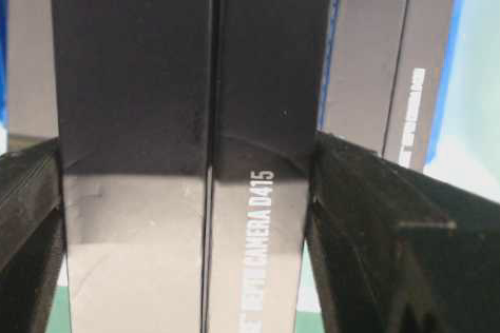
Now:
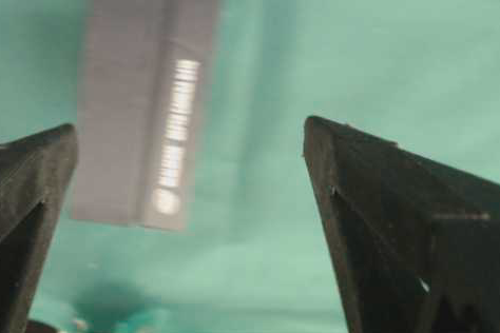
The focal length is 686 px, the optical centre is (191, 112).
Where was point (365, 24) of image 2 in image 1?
hidden
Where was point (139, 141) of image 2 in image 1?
out of view
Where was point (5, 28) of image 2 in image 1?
hidden
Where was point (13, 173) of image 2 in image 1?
on the gripper
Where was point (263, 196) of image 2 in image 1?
out of view
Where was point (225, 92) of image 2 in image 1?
hidden
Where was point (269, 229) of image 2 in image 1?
out of view
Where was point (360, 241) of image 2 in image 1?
on the gripper
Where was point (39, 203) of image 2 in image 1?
on the gripper
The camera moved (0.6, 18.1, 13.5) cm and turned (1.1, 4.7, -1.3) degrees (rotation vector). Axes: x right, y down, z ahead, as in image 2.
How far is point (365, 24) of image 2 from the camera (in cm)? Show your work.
Same point in image 1: hidden, so can't triangulate
Depth ≈ 36.2 cm
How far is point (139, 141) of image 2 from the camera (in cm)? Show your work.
Same point in image 1: out of view, so can't triangulate
Depth ≈ 29.8 cm
